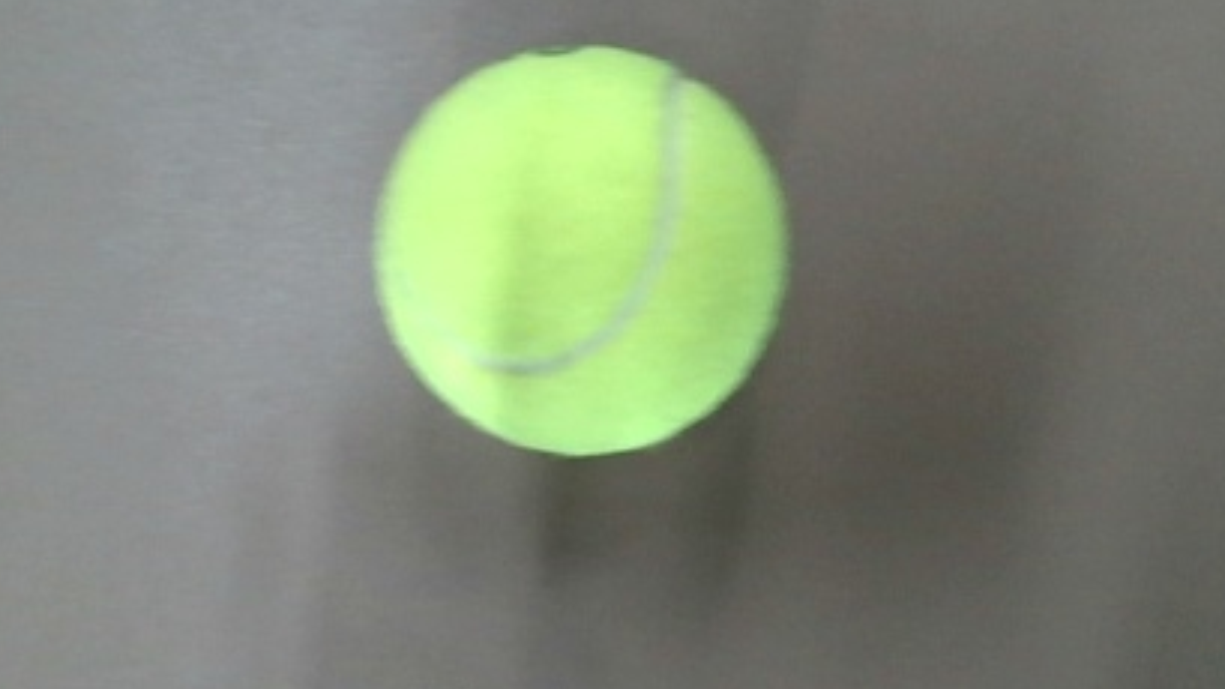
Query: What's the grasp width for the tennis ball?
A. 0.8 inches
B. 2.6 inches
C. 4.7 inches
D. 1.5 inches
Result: B
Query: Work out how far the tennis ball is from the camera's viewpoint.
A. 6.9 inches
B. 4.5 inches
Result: A
